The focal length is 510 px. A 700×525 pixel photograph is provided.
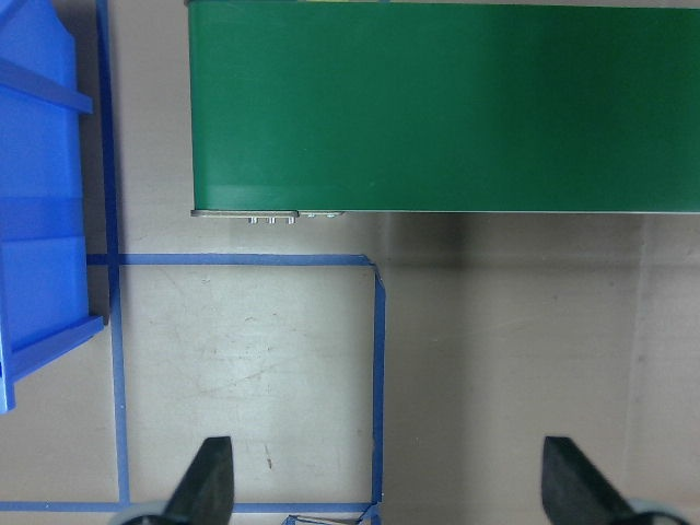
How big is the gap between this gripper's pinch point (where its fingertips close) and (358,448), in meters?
0.34

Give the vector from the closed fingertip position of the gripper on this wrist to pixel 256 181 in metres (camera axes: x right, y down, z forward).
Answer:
(-0.085, -0.120, 0.221)

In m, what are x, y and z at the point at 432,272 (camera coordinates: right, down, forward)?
(0.073, 0.008, 0.462)

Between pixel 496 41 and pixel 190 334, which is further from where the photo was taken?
pixel 190 334

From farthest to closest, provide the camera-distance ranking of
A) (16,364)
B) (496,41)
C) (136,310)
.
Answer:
(136,310) → (496,41) → (16,364)

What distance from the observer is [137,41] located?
43.4 cm

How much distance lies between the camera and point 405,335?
0.47 meters

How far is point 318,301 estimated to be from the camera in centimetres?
46.4

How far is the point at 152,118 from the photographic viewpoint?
1.449 feet

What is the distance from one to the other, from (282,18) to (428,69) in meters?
0.11

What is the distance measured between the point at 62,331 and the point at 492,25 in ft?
1.32

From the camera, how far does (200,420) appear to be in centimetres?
47.5

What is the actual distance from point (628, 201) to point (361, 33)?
239mm

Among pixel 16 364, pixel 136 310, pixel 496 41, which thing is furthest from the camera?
pixel 136 310

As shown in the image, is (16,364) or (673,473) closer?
(16,364)

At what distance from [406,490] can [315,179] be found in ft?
1.02

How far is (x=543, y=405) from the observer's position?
48.0 centimetres

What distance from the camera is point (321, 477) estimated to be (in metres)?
0.48

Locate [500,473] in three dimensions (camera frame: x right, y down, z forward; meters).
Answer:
(0.142, 0.200, 0.487)

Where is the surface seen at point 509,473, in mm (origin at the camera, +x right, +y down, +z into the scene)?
(150, 200, 487)

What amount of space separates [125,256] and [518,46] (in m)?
0.37

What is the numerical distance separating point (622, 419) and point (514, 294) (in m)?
0.16

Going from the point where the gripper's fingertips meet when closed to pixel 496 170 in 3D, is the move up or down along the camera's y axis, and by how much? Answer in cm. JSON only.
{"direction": "up", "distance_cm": 12.9}

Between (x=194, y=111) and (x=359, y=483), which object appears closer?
(x=194, y=111)

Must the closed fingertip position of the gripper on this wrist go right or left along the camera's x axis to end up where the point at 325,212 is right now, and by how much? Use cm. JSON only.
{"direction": "left", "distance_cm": 3.3}

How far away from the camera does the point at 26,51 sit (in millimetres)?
355

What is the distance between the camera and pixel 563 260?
0.46 m
